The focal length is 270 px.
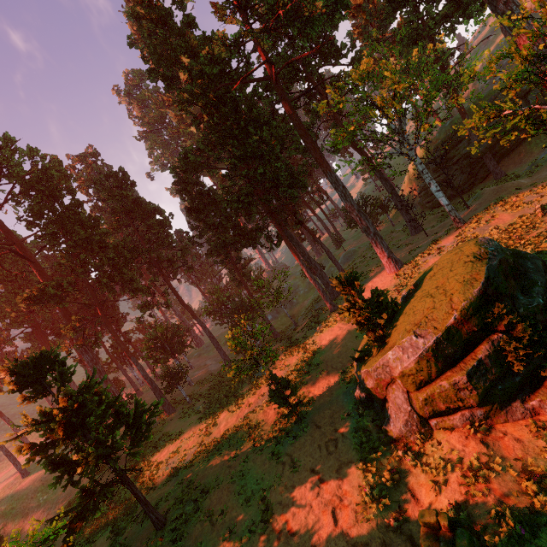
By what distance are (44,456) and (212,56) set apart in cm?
3025

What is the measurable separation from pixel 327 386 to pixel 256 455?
5.77 metres

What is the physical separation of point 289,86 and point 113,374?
7525 centimetres

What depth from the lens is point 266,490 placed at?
43.0 feet

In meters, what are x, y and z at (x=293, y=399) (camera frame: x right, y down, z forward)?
(1.37, 8.60, 18.66)

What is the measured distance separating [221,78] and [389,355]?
27661 millimetres

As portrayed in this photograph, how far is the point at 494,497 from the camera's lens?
25.4 ft

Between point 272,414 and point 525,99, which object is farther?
point 525,99

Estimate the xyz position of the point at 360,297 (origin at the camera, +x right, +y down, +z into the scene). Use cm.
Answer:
(441, 120, 1391)

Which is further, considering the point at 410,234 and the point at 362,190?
the point at 362,190

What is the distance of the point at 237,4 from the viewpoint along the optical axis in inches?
843

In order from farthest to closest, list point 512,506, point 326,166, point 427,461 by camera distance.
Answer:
point 326,166 → point 427,461 → point 512,506

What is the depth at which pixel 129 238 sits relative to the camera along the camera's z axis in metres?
34.8

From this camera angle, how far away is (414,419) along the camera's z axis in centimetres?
1072

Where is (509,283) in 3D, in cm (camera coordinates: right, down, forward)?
(795, 33, 920)

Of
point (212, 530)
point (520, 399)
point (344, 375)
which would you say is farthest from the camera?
point (344, 375)

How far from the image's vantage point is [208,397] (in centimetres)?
2872

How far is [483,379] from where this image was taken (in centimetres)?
892

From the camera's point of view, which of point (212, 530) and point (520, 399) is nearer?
point (520, 399)

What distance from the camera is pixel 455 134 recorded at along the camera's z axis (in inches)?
1275

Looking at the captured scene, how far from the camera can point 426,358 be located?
9.42 metres

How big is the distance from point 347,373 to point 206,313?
87.9 feet

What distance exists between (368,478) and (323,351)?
35.1 ft
